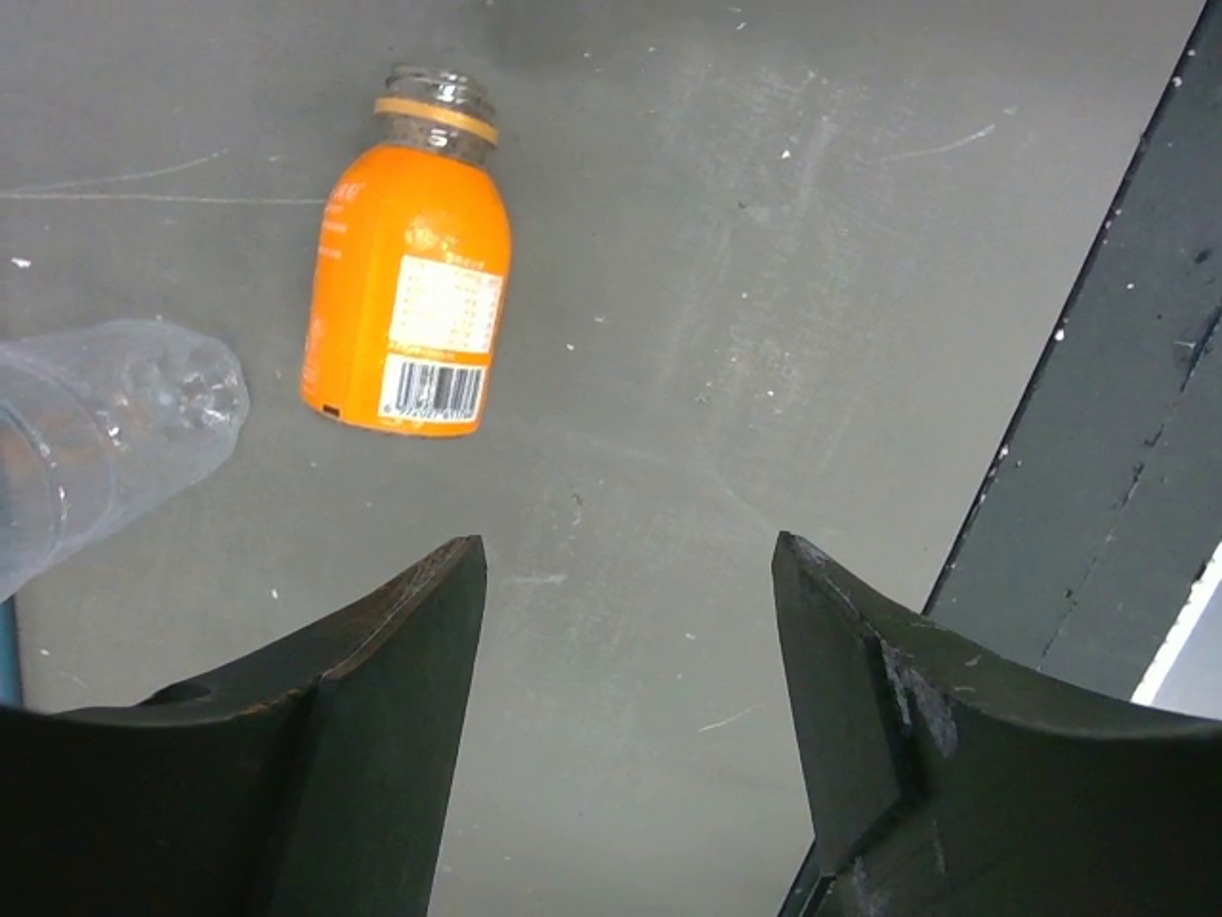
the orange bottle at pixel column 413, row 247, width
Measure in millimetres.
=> 59 mm
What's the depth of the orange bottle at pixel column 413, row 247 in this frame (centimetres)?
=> It's about 22.7 cm away.
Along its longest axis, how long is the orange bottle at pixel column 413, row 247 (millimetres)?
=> close to 116 mm
